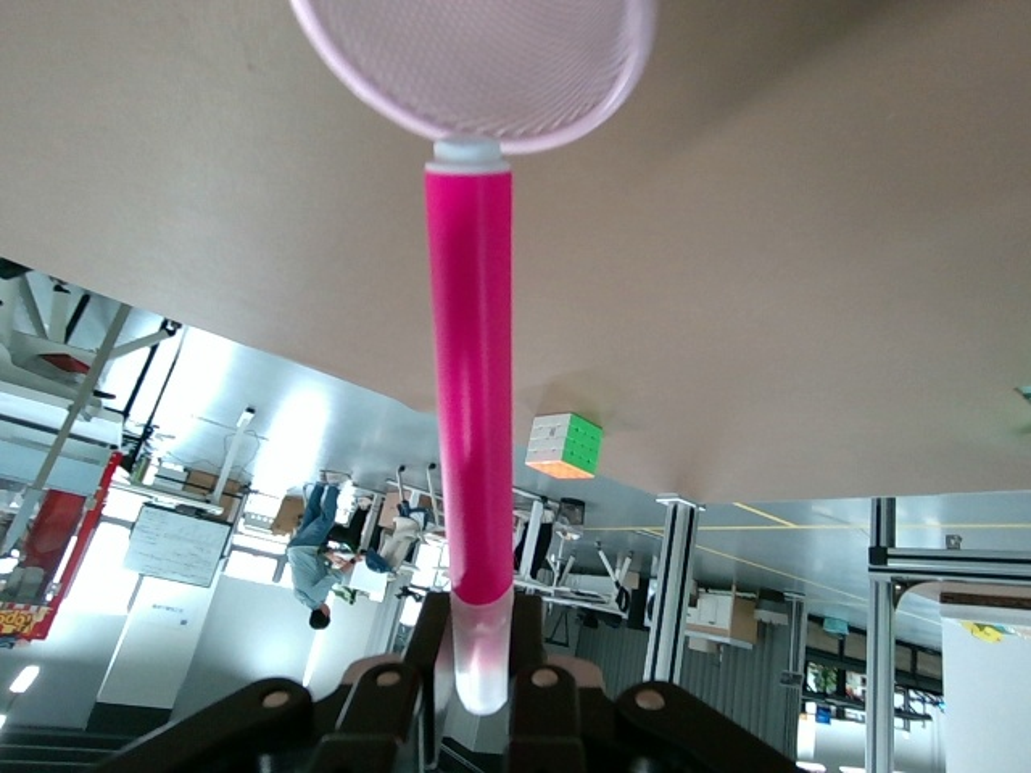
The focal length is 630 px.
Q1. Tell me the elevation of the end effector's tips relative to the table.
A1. 22.9cm

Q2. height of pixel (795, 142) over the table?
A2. 0.0cm

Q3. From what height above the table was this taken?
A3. 22.3cm

